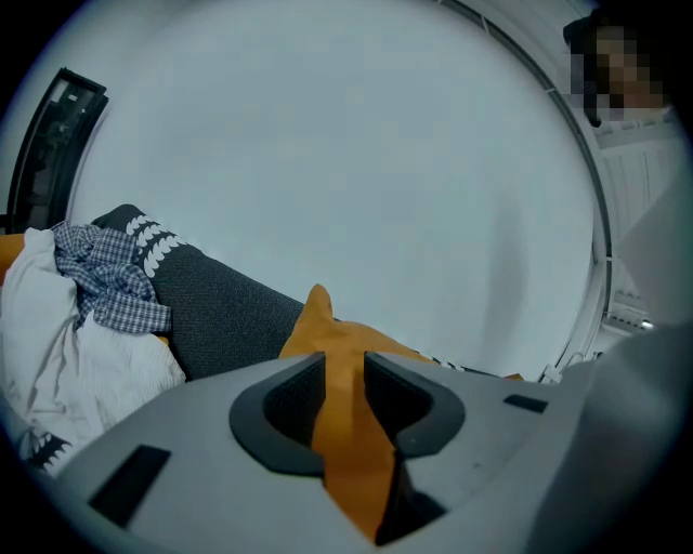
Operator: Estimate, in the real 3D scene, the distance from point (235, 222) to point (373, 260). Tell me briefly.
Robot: approx 283 mm
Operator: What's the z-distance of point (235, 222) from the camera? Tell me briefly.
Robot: About 278 mm.
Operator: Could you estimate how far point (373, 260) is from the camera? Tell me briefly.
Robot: Roughly 317 mm.
